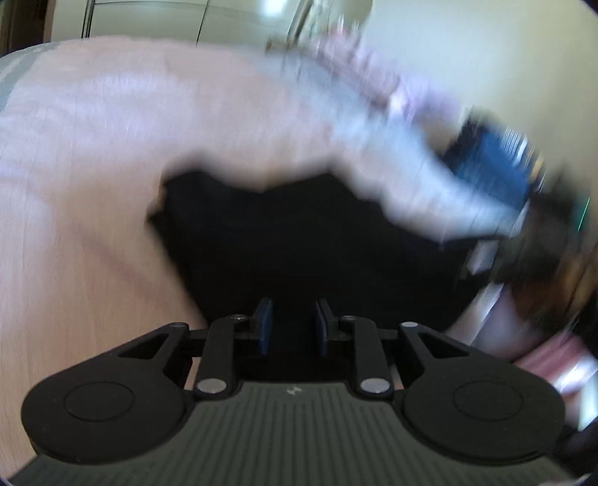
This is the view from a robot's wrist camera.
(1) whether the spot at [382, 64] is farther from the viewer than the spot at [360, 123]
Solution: yep
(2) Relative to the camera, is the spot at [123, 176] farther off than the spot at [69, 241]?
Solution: yep
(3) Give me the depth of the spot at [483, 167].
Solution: 66.7 cm
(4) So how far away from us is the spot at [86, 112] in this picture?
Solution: 35.7 cm
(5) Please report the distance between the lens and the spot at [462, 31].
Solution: 104.7 cm
